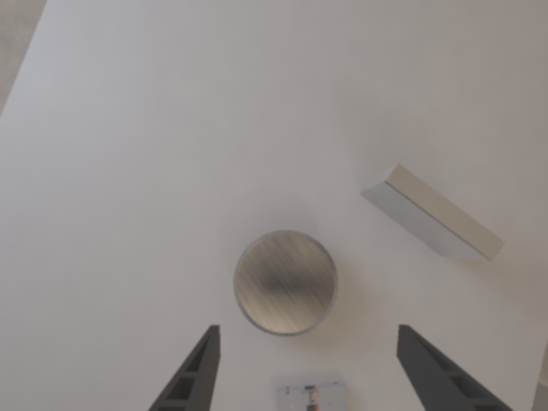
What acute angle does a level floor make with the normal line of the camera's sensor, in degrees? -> about 85°
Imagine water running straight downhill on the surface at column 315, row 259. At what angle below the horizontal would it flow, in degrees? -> about 0°
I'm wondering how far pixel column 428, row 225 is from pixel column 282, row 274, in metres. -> about 0.12 meters
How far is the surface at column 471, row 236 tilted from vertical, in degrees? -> about 89°
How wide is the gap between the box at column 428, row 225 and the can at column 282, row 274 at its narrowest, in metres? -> about 0.06 meters
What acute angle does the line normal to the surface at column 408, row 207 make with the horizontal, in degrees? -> about 1°
